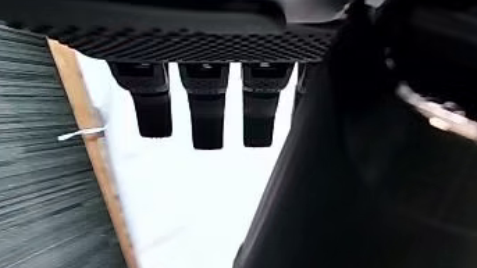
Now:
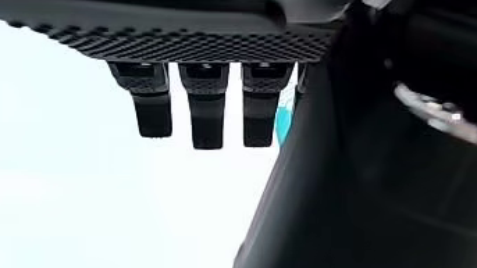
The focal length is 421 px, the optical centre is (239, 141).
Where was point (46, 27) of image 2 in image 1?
on the gripper
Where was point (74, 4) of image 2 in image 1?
on the gripper
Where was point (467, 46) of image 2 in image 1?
on the gripper
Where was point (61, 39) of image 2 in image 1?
on the gripper
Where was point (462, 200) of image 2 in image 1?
on the gripper
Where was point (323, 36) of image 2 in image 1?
on the gripper
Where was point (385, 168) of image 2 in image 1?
on the gripper
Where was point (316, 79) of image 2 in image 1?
on the gripper
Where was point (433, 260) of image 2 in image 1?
on the gripper
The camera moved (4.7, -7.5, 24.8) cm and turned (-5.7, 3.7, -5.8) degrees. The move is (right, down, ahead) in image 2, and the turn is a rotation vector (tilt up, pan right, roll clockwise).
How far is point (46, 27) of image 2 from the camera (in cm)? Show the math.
Same point in image 1: it moves with the camera, so can't triangulate
Estimated depth ≈ 7.3 cm
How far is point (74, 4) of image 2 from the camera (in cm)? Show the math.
Same point in image 1: it moves with the camera, so can't triangulate
Estimated depth ≈ 6.2 cm
